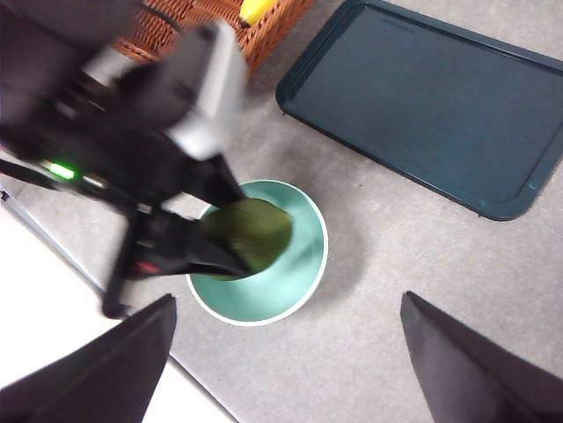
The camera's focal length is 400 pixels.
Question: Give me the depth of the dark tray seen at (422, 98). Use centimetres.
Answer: 38.6 cm

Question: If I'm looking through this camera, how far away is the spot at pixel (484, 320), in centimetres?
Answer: 30.6 cm

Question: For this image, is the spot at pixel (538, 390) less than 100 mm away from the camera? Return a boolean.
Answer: true

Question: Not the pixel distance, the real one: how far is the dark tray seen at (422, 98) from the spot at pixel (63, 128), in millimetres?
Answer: 323 mm

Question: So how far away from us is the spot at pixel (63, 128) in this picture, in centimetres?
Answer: 16.3 cm

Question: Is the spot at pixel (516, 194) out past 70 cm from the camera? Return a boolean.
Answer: false

